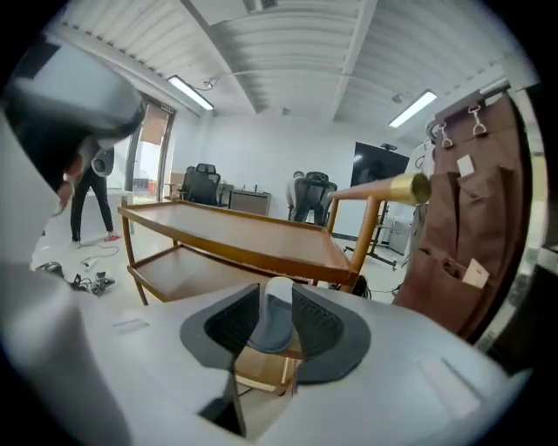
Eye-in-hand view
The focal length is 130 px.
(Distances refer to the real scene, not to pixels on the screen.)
Euclidean the spot at column 281, row 210–the spot at column 228, row 217: 8.3 ft
the spot at column 228, row 217 observed depth: 1.4 ft
shallower of the spot at column 281, row 210 and the spot at column 206, row 186: the spot at column 206, row 186
the spot at column 195, row 172 z-depth: 6.8 ft
the spot at column 343, row 129 observed depth: 8.0 ft
camera range to the spot at column 278, row 234: 1.1 ft
